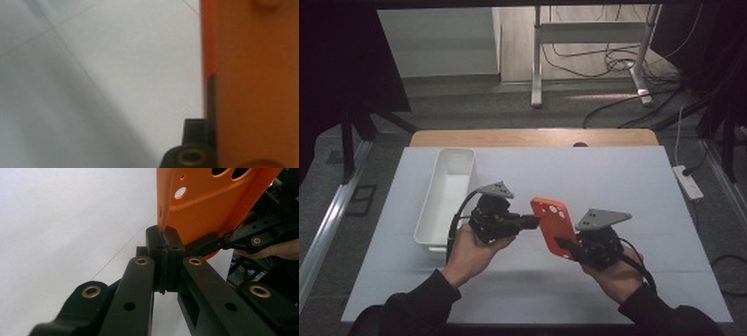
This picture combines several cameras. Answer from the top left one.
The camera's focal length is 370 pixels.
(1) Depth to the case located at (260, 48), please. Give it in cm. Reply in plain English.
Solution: Roughly 5.4cm.
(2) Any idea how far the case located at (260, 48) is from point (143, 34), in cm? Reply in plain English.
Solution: I'd say 22.5cm.
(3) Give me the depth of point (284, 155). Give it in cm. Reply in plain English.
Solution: Estimated at 6.3cm.
